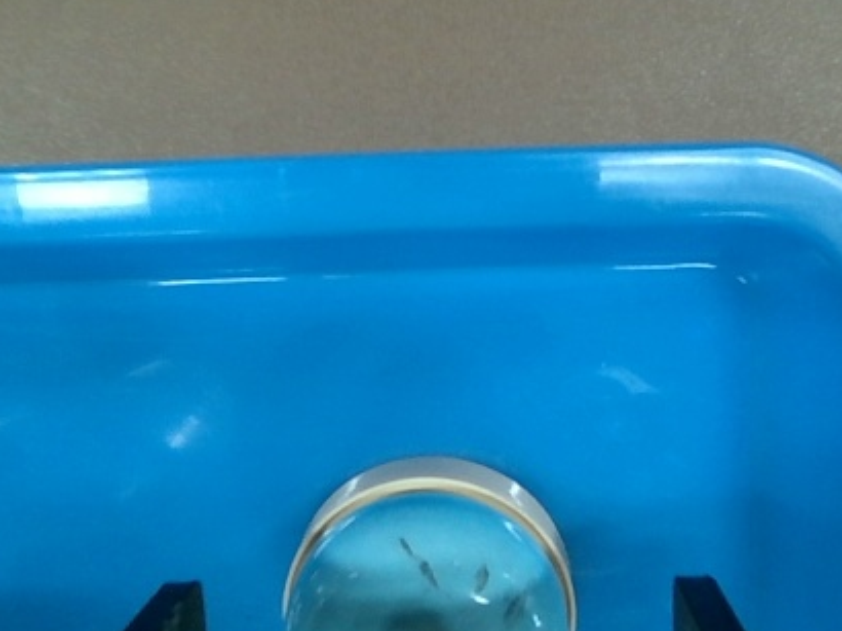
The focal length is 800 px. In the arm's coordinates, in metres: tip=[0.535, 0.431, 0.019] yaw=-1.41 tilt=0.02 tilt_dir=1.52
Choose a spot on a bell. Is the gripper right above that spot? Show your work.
Bell: at (432, 615)
Where the gripper would land: (439, 592)
Gap right in the image: about -0.001 m
Gap up in the image: about 0.002 m
Image right, in the arm's axes = (cos(yaw), sin(yaw)) = (cos(-1.41), sin(-1.41)) = (0.160, -0.987)
Image up, in the arm's axes = (-sin(yaw), cos(yaw)) = (0.987, 0.160)
Move = gap right * image right + gap up * image up = -0.001 * (0.160, -0.987) + 0.002 * (0.987, 0.160) = (0.002, 0.001) m
Target = tip + move = (0.535, 0.431) + (0.002, 0.001) = (0.537, 0.432) m
Distance to move = sqrt(0.002^2 + 0.001^2) = 0.002 m
Lined up (within 0.02 m)? 0.002 < 0.02, so yes
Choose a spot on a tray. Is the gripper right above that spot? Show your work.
Tray: at (444, 198)
Where the gripper would land: (439, 592)
Gap right in the image: about 0.003 m
Gap up in the image: about 0.080 m
Image right, in the arm's axes = (cos(yaw), sin(yaw)) = (cos(-1.41), sin(-1.41)) = (0.160, -0.987)
Image up, in the arm's axes = (-sin(yaw), cos(yaw)) = (0.987, 0.160)
Move = gap right * image right + gap up * image up = 0.003 * (0.160, -0.987) + 0.080 * (0.987, 0.160) = (0.079, 0.010) m
Target = tip + move = (0.535, 0.431) + (0.079, 0.010) = (0.614, 0.441) m
Distance to move = sqrt(0.079^2 + 0.010^2) = 0.080 m
Lined up (within 0.02 m)? 0.080 >= 0.02, so no
